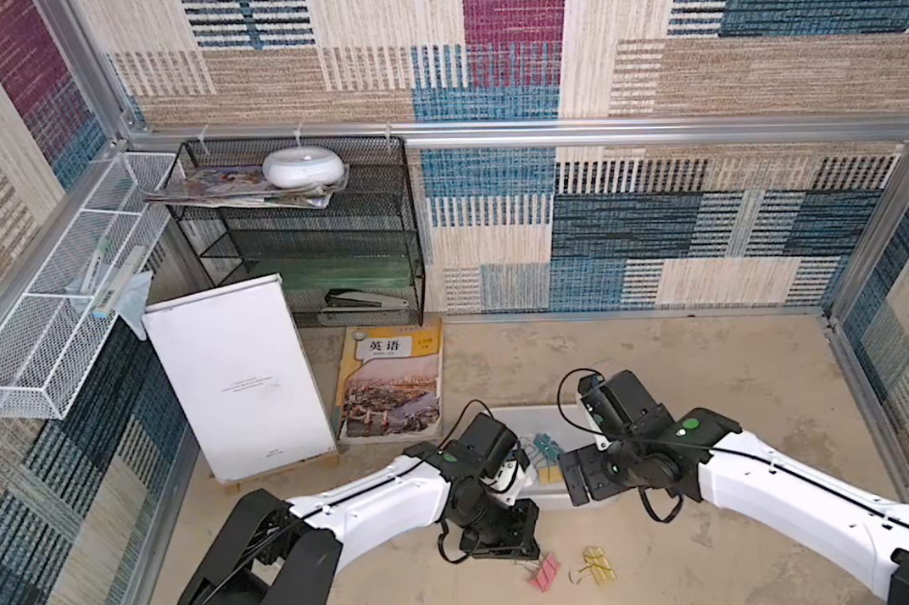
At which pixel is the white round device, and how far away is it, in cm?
(304, 168), 87.7 cm
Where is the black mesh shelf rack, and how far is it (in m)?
(352, 261), 1.115 m
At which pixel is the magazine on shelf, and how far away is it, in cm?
(248, 186), 91.7 cm
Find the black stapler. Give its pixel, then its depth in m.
(342, 296), 1.124 m
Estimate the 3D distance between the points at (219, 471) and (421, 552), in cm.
31.7
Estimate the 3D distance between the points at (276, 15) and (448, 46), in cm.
22.4
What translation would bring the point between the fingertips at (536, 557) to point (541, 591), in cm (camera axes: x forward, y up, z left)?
0.5, -4.9, -0.7
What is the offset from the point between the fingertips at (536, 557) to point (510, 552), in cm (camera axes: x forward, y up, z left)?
-7.3, 2.6, 3.6
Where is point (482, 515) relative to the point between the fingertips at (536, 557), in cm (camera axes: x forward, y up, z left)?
-10.9, 8.0, 6.9
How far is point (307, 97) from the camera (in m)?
0.924
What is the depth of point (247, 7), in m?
0.825
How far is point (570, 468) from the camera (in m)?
0.793
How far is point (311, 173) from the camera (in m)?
0.889
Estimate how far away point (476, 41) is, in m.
0.867
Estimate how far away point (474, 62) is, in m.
0.892
